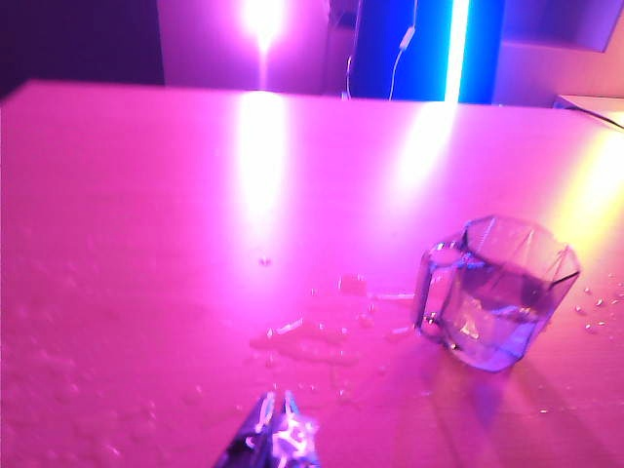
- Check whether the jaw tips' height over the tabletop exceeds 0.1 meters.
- yes
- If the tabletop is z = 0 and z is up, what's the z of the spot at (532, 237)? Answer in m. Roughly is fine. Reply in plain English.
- It's 0.09 meters up.
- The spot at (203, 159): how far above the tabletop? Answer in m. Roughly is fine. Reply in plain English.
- It's 0.00 meters up.
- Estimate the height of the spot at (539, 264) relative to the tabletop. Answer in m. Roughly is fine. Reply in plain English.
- Its height is 0.08 meters.
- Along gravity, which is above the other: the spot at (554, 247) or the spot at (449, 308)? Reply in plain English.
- It's the spot at (554, 247).
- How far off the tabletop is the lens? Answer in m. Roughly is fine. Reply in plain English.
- The camera is at 0.27 meters.
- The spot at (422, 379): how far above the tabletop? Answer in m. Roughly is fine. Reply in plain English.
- It's 0.00 meters up.
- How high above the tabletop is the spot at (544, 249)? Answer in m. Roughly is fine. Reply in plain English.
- Its height is 0.09 meters.
